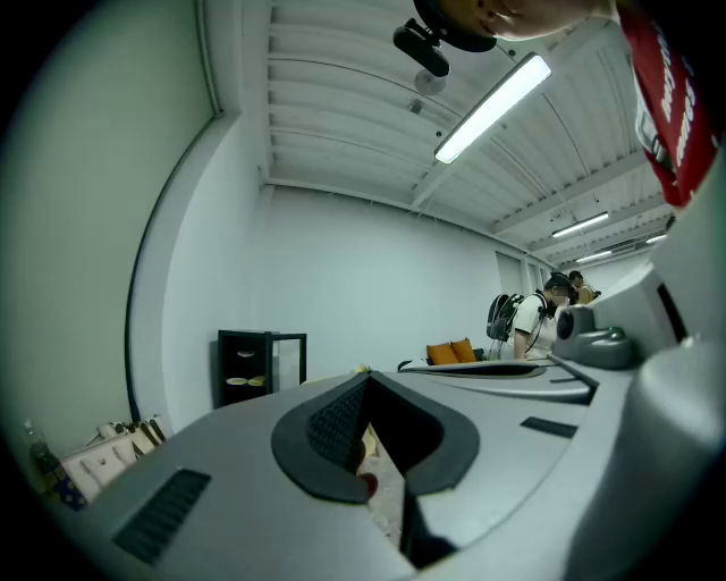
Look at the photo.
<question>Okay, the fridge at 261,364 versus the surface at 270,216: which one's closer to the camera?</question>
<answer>Going with the fridge at 261,364.</answer>
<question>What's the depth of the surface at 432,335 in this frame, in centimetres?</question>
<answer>The surface at 432,335 sits about 221.0 centimetres away.</answer>
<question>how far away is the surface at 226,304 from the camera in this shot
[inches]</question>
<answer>It's 49.8 inches away.</answer>
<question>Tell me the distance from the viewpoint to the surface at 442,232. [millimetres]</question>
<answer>Maybe 2596 millimetres.</answer>
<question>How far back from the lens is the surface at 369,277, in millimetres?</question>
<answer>Close to 2052 millimetres.</answer>
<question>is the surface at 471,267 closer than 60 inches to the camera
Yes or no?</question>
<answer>no</answer>
